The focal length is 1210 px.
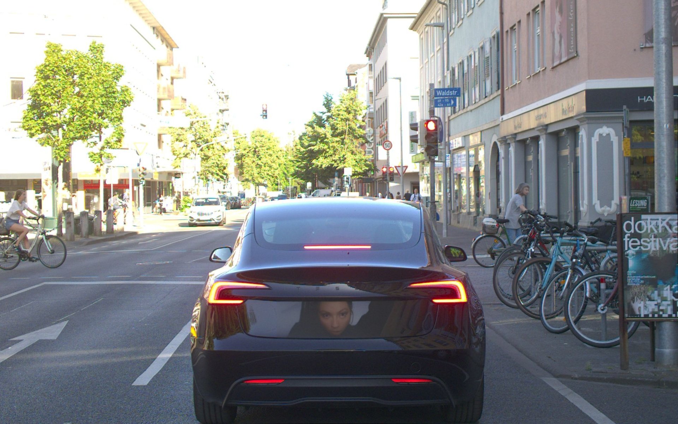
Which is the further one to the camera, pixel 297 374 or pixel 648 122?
pixel 648 122

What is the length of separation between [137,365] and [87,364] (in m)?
0.49

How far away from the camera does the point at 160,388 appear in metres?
9.29

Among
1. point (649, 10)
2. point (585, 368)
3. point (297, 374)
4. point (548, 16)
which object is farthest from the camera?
point (548, 16)

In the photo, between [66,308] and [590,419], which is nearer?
[590,419]

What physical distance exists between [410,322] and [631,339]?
4.86 metres

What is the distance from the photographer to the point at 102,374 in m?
10.1

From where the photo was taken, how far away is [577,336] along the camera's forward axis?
40.2 feet

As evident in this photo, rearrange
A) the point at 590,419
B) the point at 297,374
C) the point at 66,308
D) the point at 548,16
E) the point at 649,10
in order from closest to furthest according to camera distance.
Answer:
the point at 297,374, the point at 590,419, the point at 66,308, the point at 649,10, the point at 548,16

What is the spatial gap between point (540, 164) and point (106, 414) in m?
31.3

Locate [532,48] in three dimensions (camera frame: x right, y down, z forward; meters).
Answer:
(6.09, -4.93, 37.68)

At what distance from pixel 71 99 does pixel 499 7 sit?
1624cm

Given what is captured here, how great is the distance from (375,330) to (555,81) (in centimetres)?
2782

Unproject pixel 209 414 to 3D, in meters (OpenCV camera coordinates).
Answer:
(-0.77, 1.26, 7.39)

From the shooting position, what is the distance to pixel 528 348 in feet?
38.0

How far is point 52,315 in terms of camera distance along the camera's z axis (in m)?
15.2

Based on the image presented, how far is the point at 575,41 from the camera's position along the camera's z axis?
1216 inches

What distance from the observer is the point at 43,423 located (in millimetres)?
7949

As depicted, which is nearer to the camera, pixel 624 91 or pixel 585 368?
pixel 585 368

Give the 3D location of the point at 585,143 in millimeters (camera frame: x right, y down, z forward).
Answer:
(6440, -1647, 31296)

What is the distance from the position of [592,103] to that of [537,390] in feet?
67.8

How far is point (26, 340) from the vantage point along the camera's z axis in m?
12.4

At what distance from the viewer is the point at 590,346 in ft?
38.0
